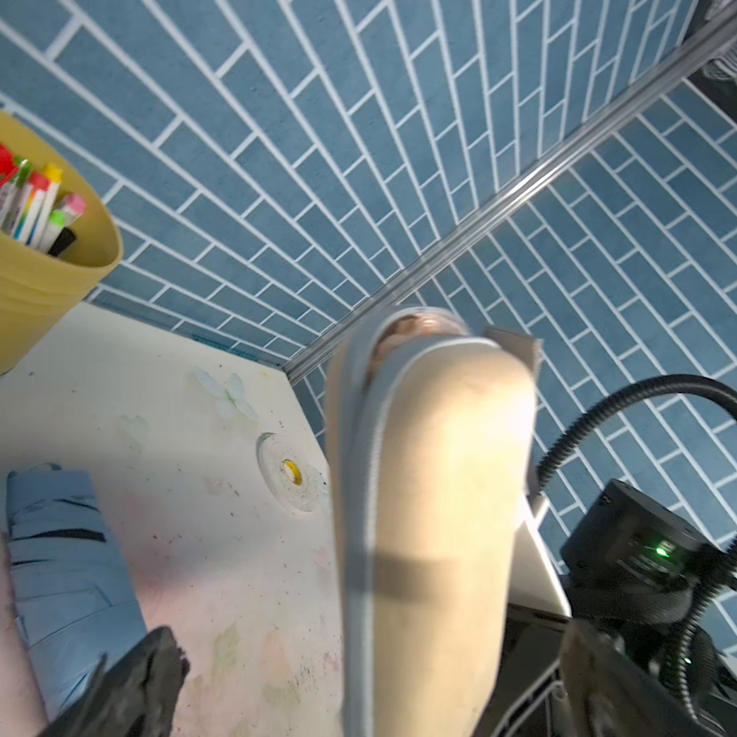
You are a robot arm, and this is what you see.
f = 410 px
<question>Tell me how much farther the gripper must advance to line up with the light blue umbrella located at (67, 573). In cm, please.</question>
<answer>12.3</answer>
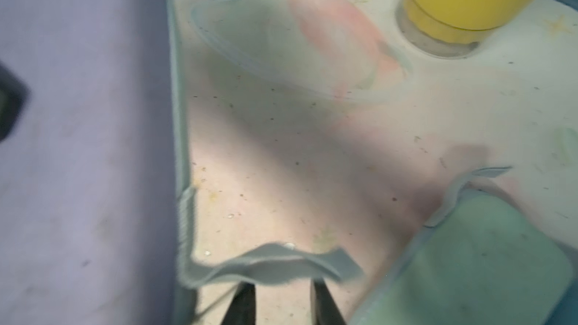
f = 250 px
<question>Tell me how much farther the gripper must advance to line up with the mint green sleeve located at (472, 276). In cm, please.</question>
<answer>5.5</answer>
